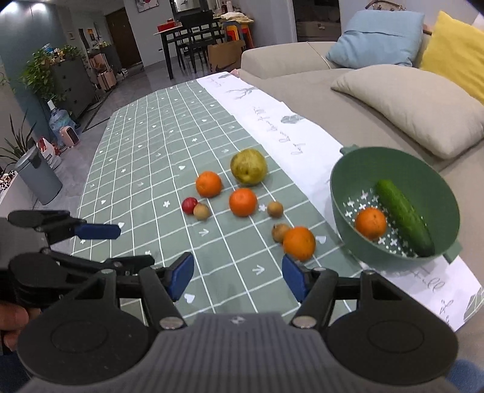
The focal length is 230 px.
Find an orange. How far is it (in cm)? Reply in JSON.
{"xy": [299, 242], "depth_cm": 26.3}
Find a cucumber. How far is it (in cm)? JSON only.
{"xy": [412, 228], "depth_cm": 23.1}
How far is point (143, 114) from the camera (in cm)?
75.1
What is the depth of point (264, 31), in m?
2.054
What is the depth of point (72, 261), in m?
0.134
